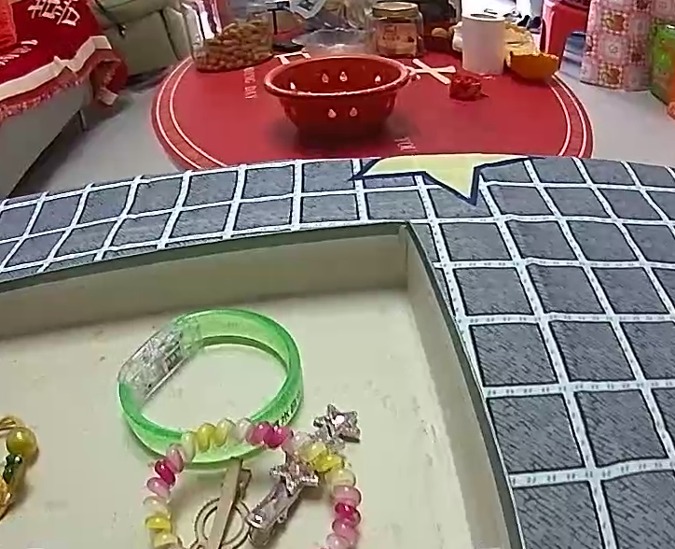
1. Need depth of the point at <13, 246> from the camera.
1. 0.36 metres
2. 0.09 metres
3. 0.18 metres
4. 0.72 metres
1
2. So which is further, the point at <234, 537> or the point at <333, 216>?
1. the point at <333, 216>
2. the point at <234, 537>
1
3. Estimate how far from the lens the point at <114, 110> is.
1. 1.24 metres
2. 2.23 metres
2
